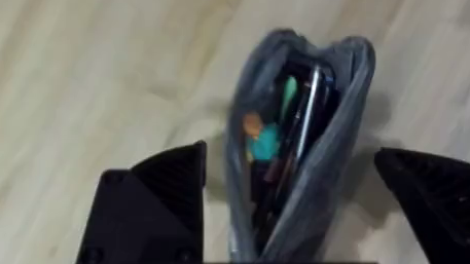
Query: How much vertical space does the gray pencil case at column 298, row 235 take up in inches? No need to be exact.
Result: ~4 inches
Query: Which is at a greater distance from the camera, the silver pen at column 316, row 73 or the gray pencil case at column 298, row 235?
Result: The silver pen
